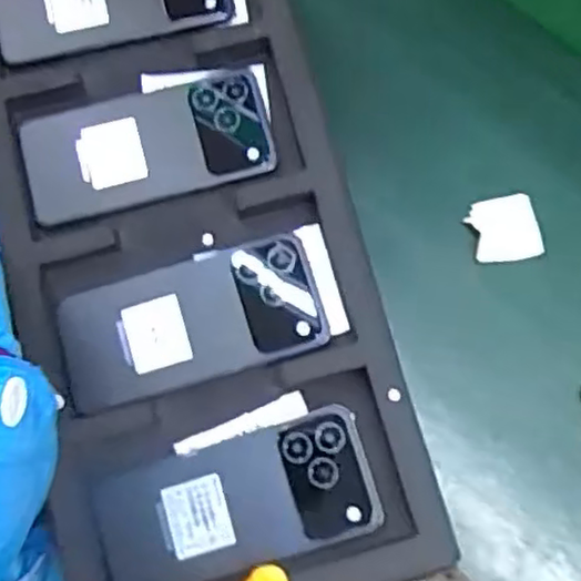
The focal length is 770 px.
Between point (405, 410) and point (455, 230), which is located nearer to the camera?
point (405, 410)

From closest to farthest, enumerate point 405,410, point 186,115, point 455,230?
point 405,410, point 186,115, point 455,230

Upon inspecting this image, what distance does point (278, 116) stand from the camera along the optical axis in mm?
504

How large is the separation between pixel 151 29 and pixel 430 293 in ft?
0.920

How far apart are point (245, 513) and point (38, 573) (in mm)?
187

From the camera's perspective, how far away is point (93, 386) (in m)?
0.473

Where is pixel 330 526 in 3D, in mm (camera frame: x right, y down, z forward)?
(23, 137, 452)

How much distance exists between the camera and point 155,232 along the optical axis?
0.496m

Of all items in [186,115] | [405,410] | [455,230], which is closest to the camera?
[405,410]

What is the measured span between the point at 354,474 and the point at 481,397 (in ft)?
0.540

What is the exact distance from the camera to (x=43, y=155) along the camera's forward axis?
1.630 feet

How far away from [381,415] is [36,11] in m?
0.350

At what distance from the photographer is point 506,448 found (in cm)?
57.2

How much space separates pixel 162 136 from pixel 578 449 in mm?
371

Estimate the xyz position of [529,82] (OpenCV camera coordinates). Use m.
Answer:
(0.194, -0.168, 0.621)

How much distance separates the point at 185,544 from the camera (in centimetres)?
45.1

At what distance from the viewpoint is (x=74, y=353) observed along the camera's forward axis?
476mm

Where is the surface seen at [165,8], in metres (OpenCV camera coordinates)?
(-0.085, -0.193, 0.520)

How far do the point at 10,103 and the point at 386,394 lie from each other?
301mm

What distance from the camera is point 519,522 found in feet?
1.821

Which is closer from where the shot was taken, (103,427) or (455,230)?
(103,427)

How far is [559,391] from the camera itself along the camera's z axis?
0.578 m
